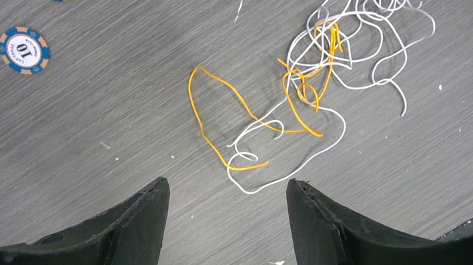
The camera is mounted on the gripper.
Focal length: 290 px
Only counting the approach direction, the blue poker chip at [22, 46] is forward of the fingertip plane by 5.9 inches.
To line the gripper up with the blue poker chip at [22, 46], it needs to move 7.4 inches left.
